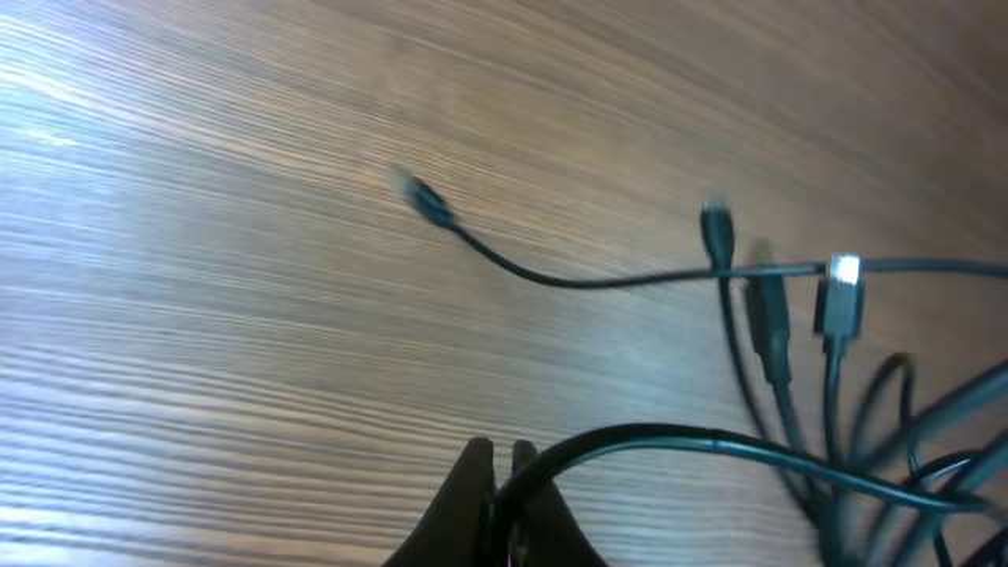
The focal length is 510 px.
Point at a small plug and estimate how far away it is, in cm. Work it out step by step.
Pixel: (421, 197)
Endpoints: (392, 170), (453, 225)
Size in the image = √((453 − 392)² + (225 − 170)²) = 82 px
Physical size ≈ 5.1 cm
Depth = focal length × physical size / size in the image = 510 × 5.1 / 82 = 31.7 cm
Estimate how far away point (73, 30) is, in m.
0.26
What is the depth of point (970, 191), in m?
0.52
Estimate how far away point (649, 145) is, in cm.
38.0
